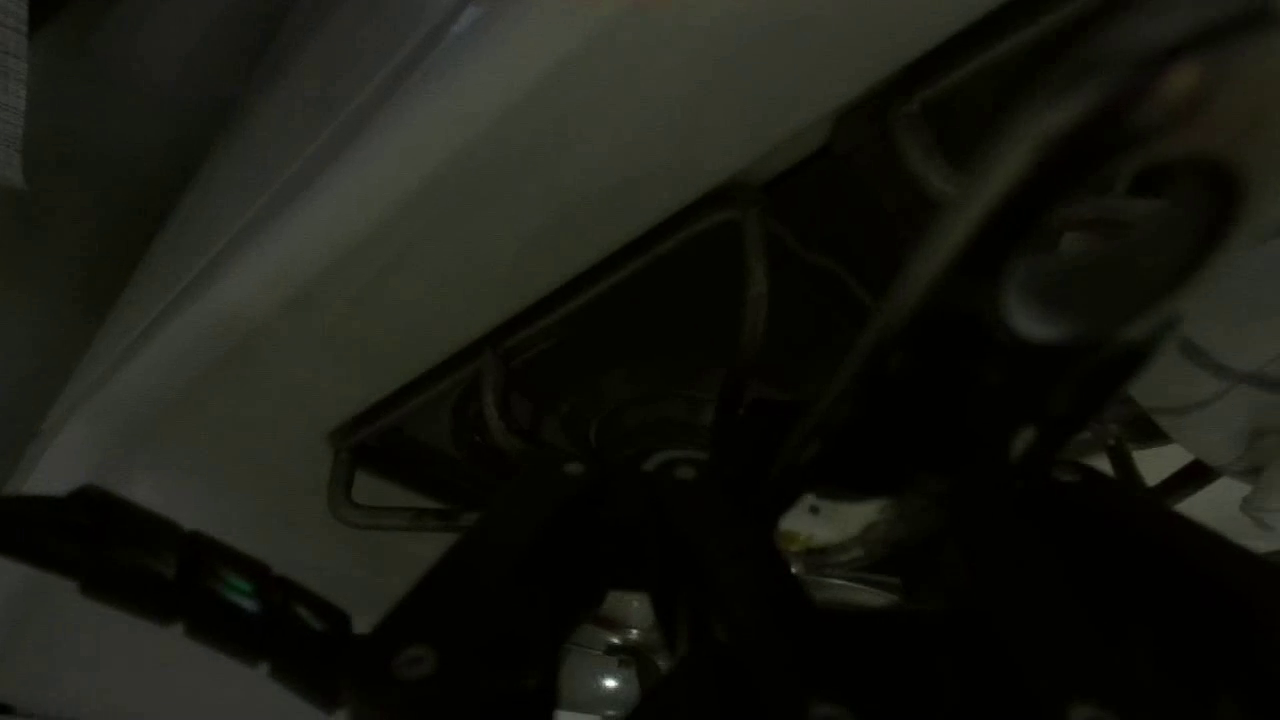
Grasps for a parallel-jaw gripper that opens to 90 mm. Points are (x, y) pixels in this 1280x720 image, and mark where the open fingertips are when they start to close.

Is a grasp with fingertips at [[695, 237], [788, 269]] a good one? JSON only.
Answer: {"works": true}

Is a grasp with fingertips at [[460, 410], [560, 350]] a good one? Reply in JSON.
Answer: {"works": true}

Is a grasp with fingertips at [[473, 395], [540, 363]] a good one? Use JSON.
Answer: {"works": true}

